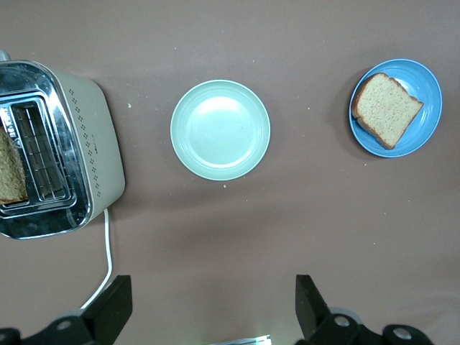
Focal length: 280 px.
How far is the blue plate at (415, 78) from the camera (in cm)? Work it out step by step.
True size ≈ 19.8 cm
Edge pixels: (395, 59), (395, 157)
Size in pixels = 157 - 59 = 98 px
Depth = focal length * true size / size in pixels = 280 * 19.8 / 98 = 56.6 cm
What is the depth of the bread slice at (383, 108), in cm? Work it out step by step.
True size ≈ 11.0 cm
Edge pixels: (366, 129), (402, 87)
Size in pixels = sqrt((402 - 366)^2 + (129 - 87)^2) = 55 px
Depth = focal length * true size / size in pixels = 280 * 11.0 / 55 = 56.0 cm
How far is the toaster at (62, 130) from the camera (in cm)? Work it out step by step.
True size ≈ 23.9 cm
Edge pixels: (62, 71), (62, 232)
Size in pixels = 232 - 71 = 161 px
Depth = focal length * true size / size in pixels = 280 * 23.9 / 161 = 41.6 cm
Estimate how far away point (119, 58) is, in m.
0.538
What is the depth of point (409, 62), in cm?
55.4
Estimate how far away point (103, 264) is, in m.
0.617
